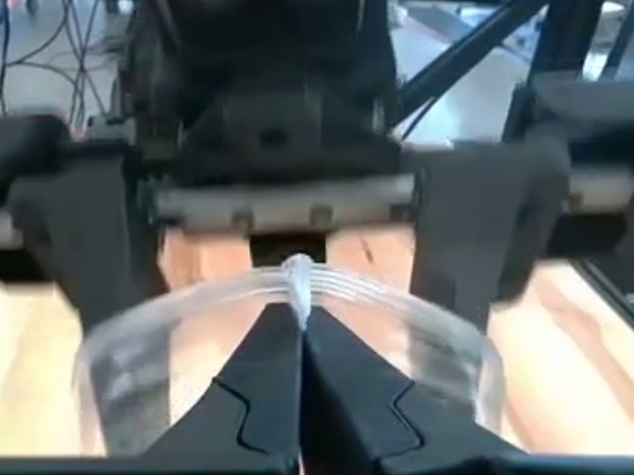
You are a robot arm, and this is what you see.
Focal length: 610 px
Find the distance between pixel x=606, y=349 and the camera. Report lengths in centimetres. Leave out the unit.
Answer: 47.0
Please estimate how far pixel x=508, y=207 lies from pixel x=460, y=421. Report lengths in centimetres. Leave out the unit.
Answer: 7.6
What's the as-the-crow-flies distance from pixel x=606, y=349 to pixel x=267, y=438 (centimetres)? Leave out the unit.
Answer: 46.4
i need the depth for pixel x=508, y=207
Report lengths in centimetres. Leave out the unit.
Answer: 13.5
Pixel x=566, y=23 or pixel x=229, y=91, farther from camera?
Answer: pixel x=566, y=23
